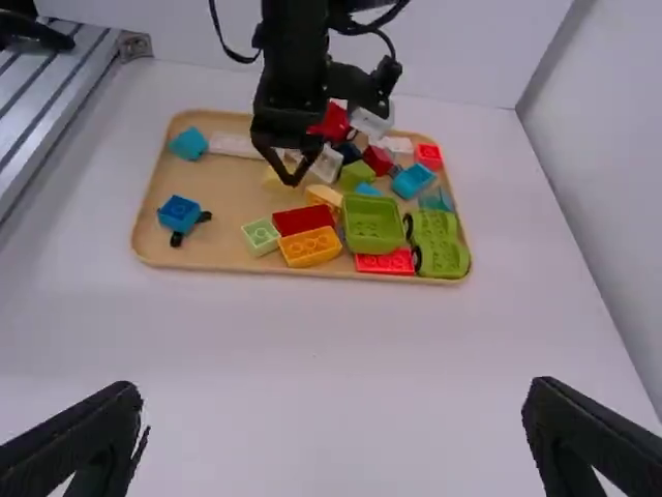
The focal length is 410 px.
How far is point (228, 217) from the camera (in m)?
0.468
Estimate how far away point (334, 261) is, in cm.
45.0
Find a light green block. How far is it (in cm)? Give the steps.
Pixel: (261, 235)
Edge pixels: (246, 243), (276, 230)
Apparent span = √((276 - 246)² + (243 - 230)²) = 33 px
Physical span ≈ 3.6 cm
Distance = focal length × physical span / apparent span = 410 × 3.6 / 33 = 44.7 cm
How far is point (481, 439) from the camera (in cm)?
36.2
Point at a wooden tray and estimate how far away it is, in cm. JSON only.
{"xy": [221, 181], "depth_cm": 50.1}
